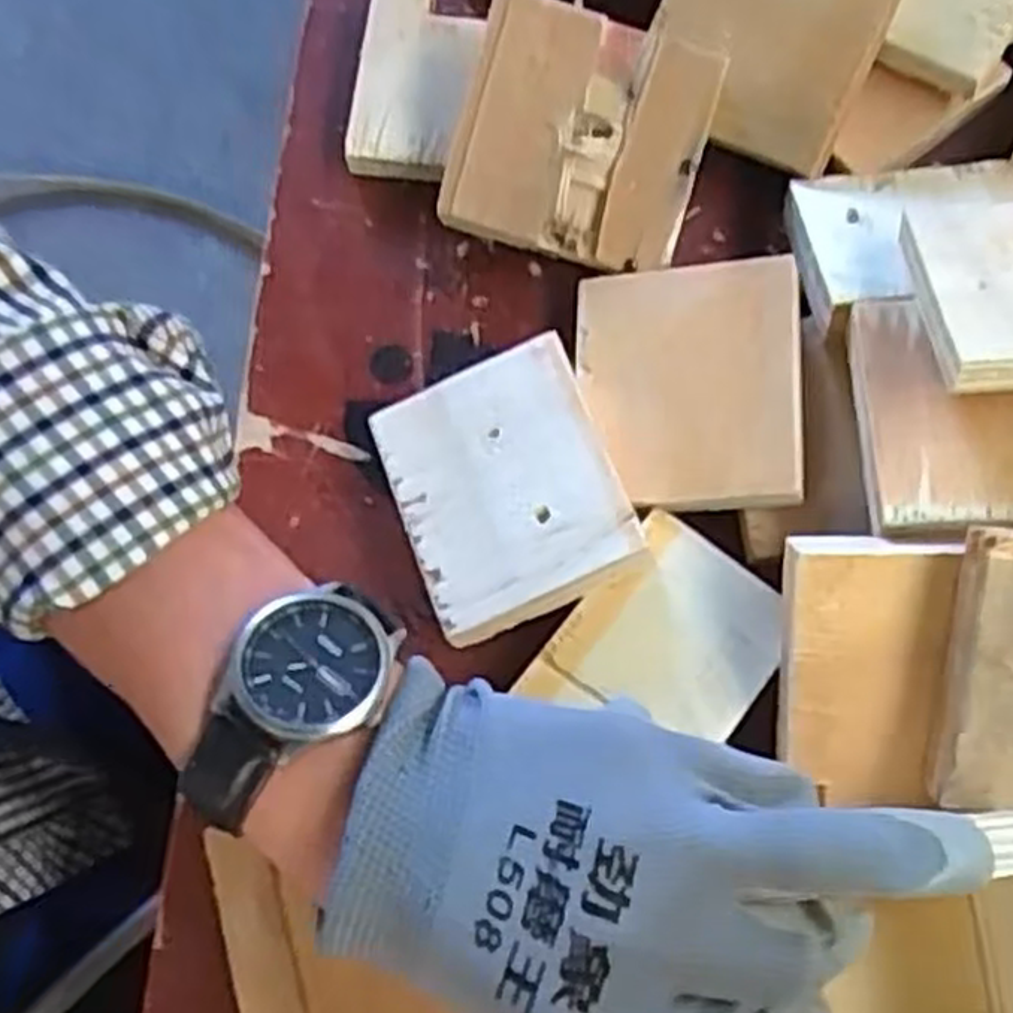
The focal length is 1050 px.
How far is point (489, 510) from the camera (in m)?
0.36
